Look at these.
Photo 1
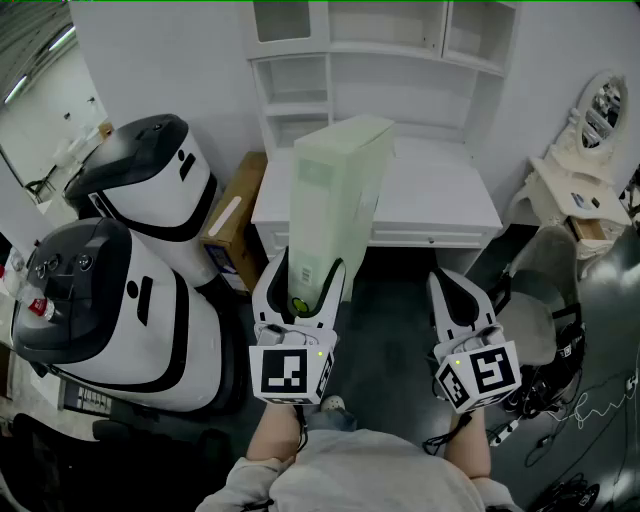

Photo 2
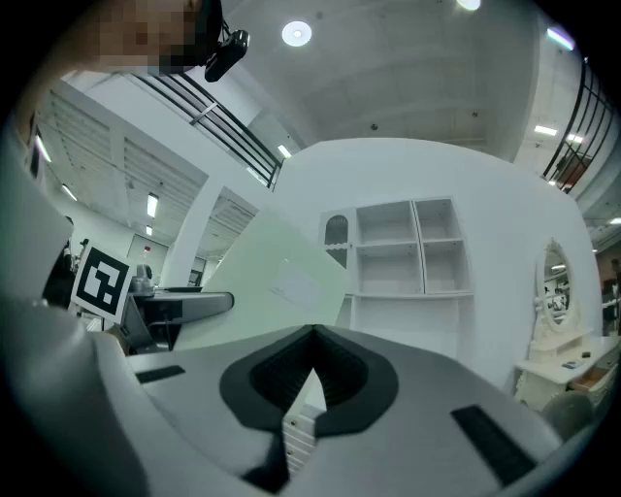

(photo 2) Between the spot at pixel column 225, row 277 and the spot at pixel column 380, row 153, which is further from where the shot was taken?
spot at pixel column 380, row 153

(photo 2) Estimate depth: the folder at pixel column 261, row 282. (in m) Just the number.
0.202

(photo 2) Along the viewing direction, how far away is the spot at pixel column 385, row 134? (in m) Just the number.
3.272

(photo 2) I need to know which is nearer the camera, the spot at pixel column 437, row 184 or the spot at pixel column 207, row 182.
spot at pixel column 437, row 184

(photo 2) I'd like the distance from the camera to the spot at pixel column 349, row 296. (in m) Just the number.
0.870

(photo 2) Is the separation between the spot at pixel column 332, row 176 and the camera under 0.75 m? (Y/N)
N

